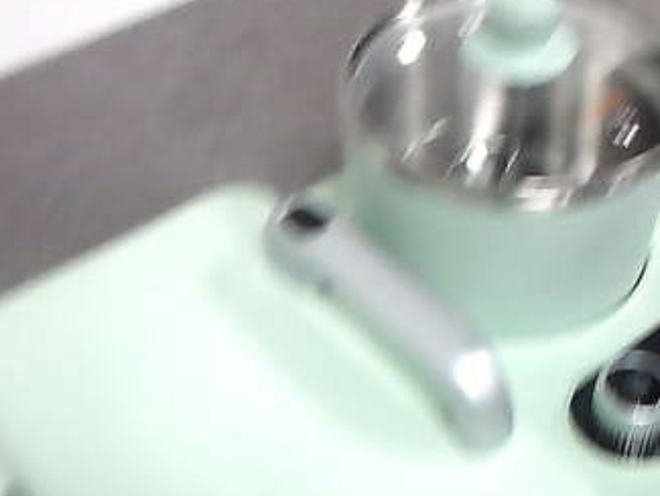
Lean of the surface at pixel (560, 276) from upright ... 2 degrees
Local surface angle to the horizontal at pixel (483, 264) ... 89 degrees
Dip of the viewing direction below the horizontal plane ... 43 degrees
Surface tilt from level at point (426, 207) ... 83 degrees
